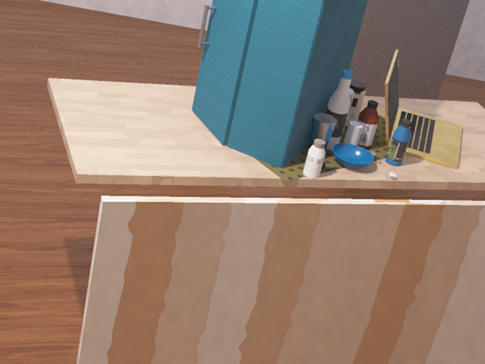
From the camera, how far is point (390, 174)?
Somewhere near 2.62 m.
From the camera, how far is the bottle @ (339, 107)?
Somewhere near 2.63 m.
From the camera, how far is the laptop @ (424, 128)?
Somewhere near 2.93 m.
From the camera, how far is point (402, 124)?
Somewhere near 2.64 m.
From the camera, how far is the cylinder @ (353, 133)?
Somewhere near 2.67 m.
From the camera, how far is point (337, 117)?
Somewhere near 2.65 m.
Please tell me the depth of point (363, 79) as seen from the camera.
About 4.37 m from the camera.
